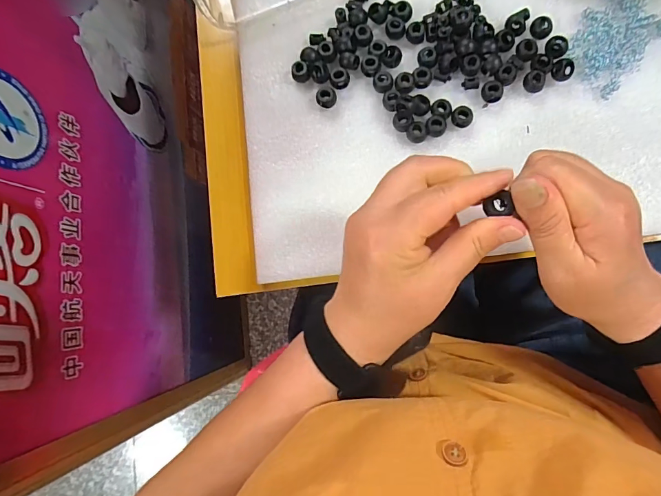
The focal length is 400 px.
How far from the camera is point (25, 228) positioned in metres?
0.396

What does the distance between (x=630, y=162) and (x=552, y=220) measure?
0.561 ft

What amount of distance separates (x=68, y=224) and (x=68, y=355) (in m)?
0.133

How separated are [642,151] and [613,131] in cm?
2.7

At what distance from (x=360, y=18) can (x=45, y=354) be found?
16.55 inches

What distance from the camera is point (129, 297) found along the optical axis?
20.28 inches

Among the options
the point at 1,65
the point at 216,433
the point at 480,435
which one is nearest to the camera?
the point at 480,435

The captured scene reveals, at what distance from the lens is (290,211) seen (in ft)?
1.170

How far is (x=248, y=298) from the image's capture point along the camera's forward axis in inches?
33.71

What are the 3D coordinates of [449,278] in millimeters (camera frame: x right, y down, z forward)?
(70, 18, 229)

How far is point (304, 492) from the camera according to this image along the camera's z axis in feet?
0.620

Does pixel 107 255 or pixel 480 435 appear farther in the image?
pixel 107 255

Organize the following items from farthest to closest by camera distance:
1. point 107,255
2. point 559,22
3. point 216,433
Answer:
point 107,255
point 559,22
point 216,433

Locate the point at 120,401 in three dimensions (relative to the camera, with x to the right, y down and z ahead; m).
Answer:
(-0.240, 0.177, 0.491)

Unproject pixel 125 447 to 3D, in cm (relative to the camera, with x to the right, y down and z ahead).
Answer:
(-42.8, 42.1, 89.4)

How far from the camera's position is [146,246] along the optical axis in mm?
560

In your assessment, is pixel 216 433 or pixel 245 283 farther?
pixel 245 283

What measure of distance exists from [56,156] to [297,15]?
0.930 ft

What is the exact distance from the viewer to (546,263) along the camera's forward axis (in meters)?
0.222

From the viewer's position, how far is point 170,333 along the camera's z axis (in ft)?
1.946

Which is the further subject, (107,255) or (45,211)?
(107,255)

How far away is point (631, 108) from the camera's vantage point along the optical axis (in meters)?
0.314

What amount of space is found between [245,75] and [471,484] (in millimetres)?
363
